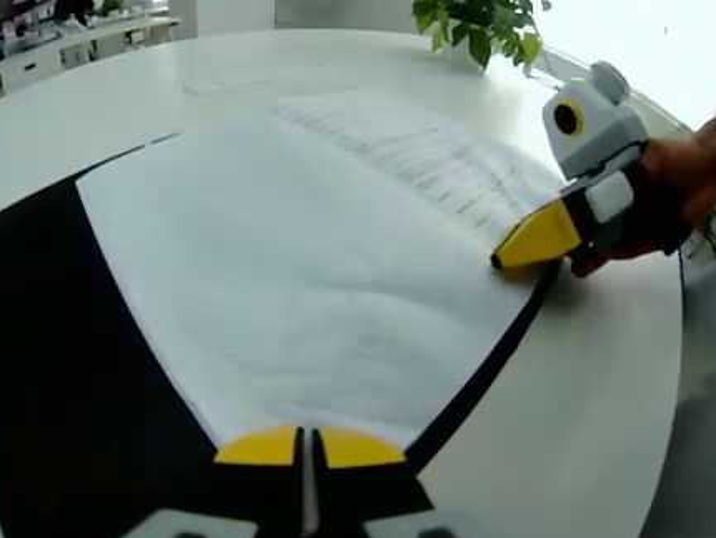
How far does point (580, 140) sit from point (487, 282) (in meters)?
0.134

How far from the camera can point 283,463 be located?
0.269 feet

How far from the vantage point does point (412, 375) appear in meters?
0.144

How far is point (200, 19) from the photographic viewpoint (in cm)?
196.9

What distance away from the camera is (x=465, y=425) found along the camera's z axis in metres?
0.133

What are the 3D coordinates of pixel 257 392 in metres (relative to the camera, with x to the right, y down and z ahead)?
(-0.038, 0.049, 0.127)

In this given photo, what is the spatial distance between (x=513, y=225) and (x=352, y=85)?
0.341 metres

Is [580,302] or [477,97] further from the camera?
[477,97]

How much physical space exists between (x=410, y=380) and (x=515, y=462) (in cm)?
6.2

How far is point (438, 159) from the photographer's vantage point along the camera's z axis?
289 millimetres

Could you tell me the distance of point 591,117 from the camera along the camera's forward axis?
18.6cm

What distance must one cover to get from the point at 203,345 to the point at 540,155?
427mm

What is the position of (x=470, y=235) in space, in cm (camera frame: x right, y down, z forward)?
(7.3, -2.1, 21.6)

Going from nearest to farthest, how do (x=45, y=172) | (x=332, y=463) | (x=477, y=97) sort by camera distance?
(x=332, y=463) → (x=45, y=172) → (x=477, y=97)

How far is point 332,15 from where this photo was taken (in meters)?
2.599

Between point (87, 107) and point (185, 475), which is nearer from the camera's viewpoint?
point (185, 475)

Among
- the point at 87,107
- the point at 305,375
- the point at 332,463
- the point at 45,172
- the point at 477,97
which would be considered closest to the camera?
the point at 332,463

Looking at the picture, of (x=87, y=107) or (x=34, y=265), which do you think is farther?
(x=87, y=107)

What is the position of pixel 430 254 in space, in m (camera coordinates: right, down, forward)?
(0.042, -0.009, 0.199)

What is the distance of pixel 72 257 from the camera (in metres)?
0.157

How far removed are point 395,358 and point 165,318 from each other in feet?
0.347

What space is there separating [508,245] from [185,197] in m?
0.200

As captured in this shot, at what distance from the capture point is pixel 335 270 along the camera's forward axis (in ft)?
0.590
